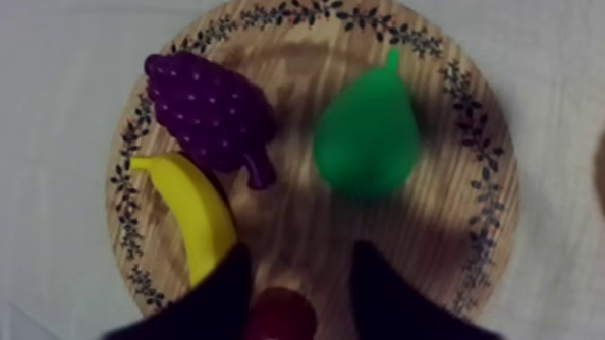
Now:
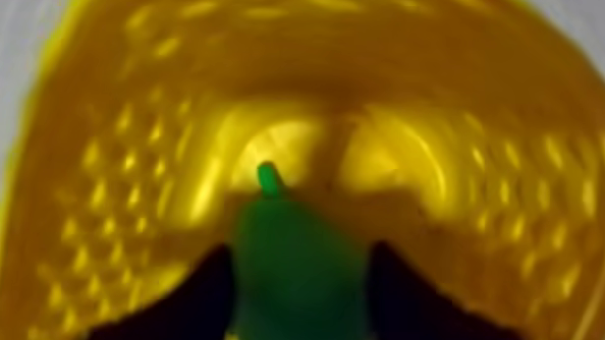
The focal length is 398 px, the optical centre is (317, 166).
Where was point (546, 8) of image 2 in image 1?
out of view
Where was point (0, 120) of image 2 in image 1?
[514, 8]
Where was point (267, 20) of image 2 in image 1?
out of view
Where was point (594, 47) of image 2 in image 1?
out of view
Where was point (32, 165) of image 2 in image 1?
moved
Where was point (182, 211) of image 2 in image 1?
out of view
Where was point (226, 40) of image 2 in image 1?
out of view
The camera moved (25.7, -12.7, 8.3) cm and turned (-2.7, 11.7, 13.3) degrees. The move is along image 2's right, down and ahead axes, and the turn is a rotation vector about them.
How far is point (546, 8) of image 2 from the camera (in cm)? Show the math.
Same point in image 1: out of view, so can't triangulate
Depth by eye ≈ 19.3 cm
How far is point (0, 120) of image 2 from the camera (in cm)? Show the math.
Same point in image 1: (514, 8)
Lens distortion: too large to triangulate
Depth by eye ≈ 18.5 cm
